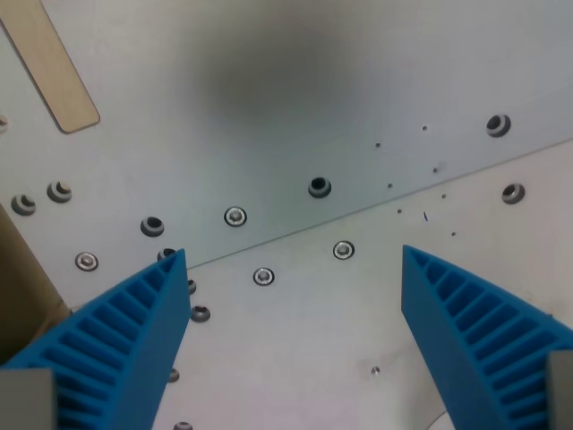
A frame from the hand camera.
<question>how far between the surface at (450, 94) and the surface at (147, 31)
Measure in centimeters. Tell me briefly.</question>
<answer>Estimated: 21.8 centimetres.</answer>
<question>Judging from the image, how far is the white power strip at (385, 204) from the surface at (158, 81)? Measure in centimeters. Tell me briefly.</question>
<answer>I don't see a white power strip.</answer>
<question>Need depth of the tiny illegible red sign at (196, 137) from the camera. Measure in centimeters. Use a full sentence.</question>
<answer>I can't answer that: there isn't a tiny illegible red sign in the photo.</answer>
<question>Do you see a tan strip anywhere?</question>
<answer>yep</answer>
